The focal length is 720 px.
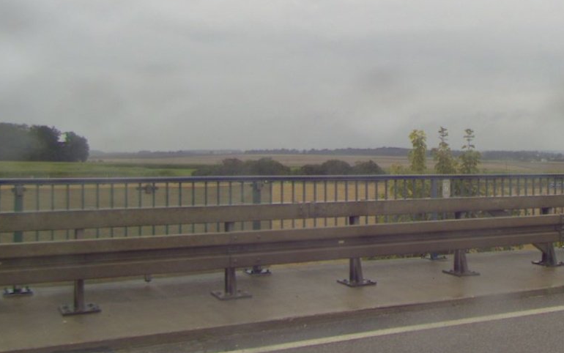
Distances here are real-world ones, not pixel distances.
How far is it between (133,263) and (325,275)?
211 cm

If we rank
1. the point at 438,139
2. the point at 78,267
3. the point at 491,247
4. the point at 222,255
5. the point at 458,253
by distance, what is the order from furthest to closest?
the point at 438,139 → the point at 491,247 → the point at 458,253 → the point at 222,255 → the point at 78,267

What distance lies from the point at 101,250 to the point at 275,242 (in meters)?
1.55

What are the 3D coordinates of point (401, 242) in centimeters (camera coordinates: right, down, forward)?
(121, 63, 722)

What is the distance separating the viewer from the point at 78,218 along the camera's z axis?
6233 mm

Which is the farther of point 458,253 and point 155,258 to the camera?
point 458,253

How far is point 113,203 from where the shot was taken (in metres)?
7.19

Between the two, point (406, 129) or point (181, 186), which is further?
point (406, 129)

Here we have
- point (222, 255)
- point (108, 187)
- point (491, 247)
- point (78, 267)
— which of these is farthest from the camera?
point (491, 247)

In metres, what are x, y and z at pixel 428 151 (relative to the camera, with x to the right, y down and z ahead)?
(2.89, -0.48, 13.97)

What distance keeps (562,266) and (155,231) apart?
4631mm

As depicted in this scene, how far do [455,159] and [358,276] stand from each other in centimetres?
754

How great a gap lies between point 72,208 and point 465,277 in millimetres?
3933

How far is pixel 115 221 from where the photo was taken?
631 cm

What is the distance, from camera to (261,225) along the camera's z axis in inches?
306

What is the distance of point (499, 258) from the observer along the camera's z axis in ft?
27.8

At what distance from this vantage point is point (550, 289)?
7.25 metres

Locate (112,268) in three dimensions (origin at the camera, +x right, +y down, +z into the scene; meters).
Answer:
(-1.37, 0.72, 6.10)

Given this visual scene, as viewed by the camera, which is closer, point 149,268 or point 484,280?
point 149,268

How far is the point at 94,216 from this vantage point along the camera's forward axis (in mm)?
6265

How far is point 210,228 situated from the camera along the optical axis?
7.47 meters

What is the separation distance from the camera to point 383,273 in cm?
764

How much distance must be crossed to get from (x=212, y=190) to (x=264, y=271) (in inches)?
38.7
